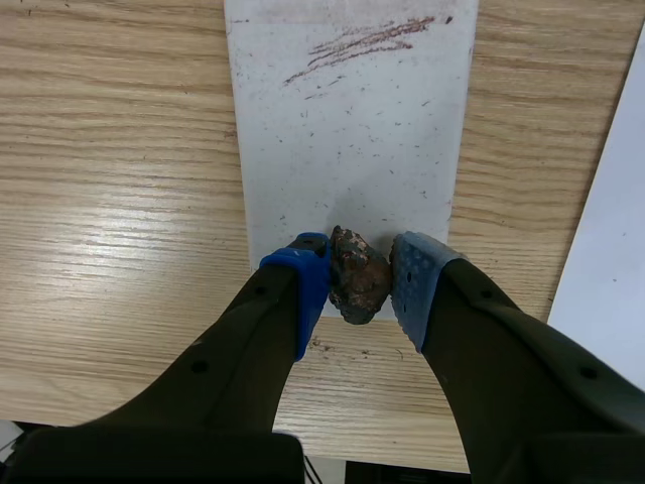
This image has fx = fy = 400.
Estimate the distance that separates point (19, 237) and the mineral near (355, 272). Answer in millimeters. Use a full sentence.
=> In the real scene, point (19, 237) and the mineral near (355, 272) are separated by 127 mm, point to point.
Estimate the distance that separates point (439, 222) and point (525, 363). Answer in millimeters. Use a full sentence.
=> In the real scene, point (439, 222) and point (525, 363) are separated by 48 mm, point to point.
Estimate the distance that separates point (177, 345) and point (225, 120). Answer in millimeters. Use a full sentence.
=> In the real scene, point (177, 345) and point (225, 120) are separated by 95 mm, point to point.
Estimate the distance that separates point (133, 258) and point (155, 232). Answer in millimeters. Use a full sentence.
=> In the real scene, point (133, 258) and point (155, 232) are separated by 16 mm, point to point.
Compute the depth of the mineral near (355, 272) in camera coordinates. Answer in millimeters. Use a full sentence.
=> Along the camera's viewing axis, the mineral near (355, 272) is 129 mm out.
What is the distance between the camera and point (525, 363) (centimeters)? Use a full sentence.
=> The distance between the lens and point (525, 363) is 7.7 cm.
